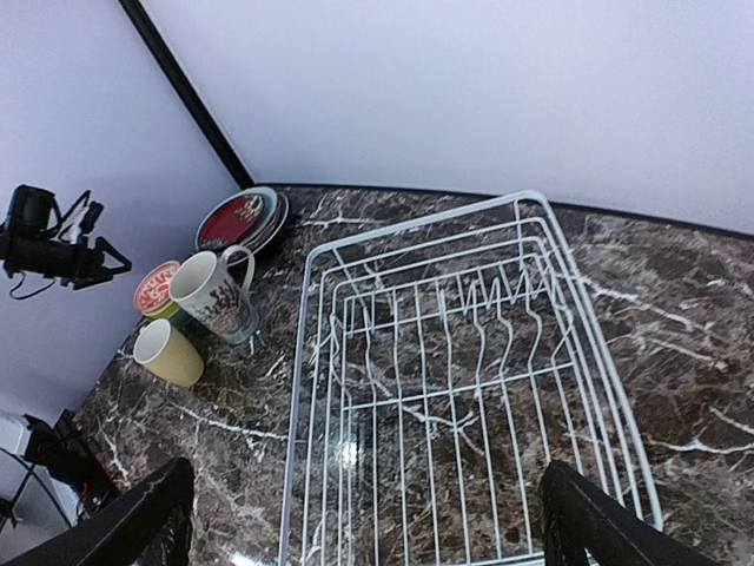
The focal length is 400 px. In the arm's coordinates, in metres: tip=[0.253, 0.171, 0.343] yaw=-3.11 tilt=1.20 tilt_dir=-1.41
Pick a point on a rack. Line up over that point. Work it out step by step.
Rack: pixel (454, 370)
Where the gripper would land: (479, 552)
Gap right in the picture ≈ -0.004 m
Gap up in the picture ≈ 0.215 m
Picture right, in the arm's axes = (cos(yaw), sin(yaw)) = (cos(-3.11), sin(-3.11)) = (-1.000, -0.032)
Picture up, in the arm's axes = (-sin(yaw), cos(yaw)) = (0.032, -1.000)
Move = gap right * picture right + gap up * picture up = -0.004 * (-1.000, -0.032) + 0.215 * (0.032, -1.000) = (0.011, -0.215) m
Target = tip + move = (0.253, 0.171) + (0.011, -0.215) = (0.264, -0.044) m
Distance to move = sqrt(0.011^2 + (-0.215)^2) = 0.215 m
Lined up before moving (within 0.02 m)? 0.215 >= 0.02, so no
